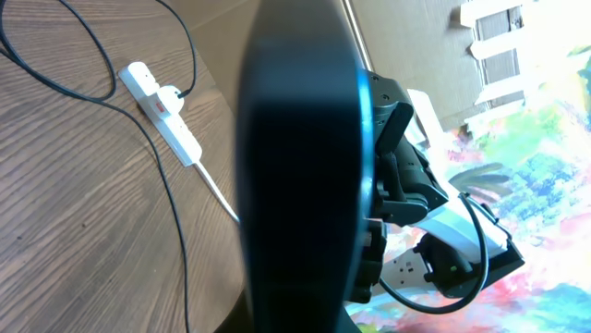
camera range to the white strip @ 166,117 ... 522 millimeters
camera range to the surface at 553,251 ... 1229 millimeters
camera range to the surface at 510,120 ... 976 millimeters
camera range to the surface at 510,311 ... 1406 millimeters
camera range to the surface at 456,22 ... 834 millimeters
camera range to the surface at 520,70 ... 897 millimeters
